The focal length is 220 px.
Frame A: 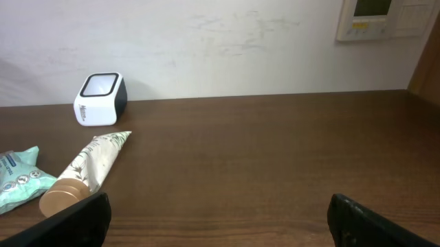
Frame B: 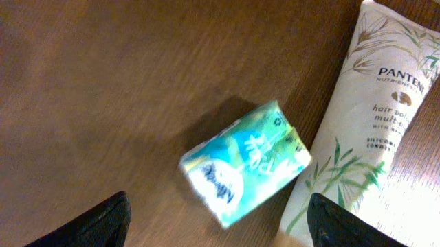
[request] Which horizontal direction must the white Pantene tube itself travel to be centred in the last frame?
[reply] Left.
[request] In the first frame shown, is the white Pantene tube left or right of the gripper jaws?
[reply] Left.
